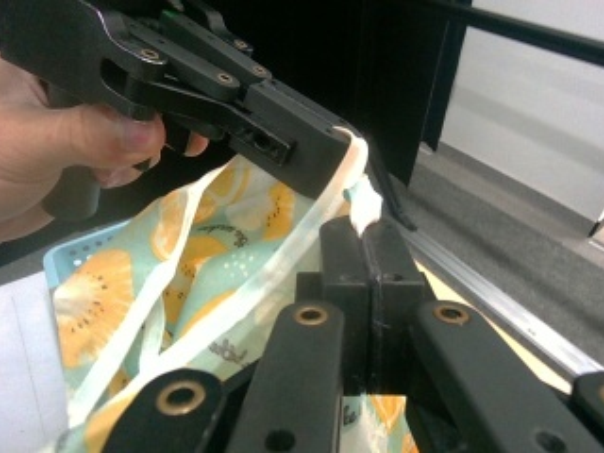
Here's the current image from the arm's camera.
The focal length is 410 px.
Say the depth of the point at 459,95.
174.9 centimetres.
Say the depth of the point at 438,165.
189.1 centimetres.
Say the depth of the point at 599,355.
115.0 centimetres.
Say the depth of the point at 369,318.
7.9 centimetres.
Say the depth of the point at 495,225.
158.0 centimetres.
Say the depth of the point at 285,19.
128.2 centimetres.
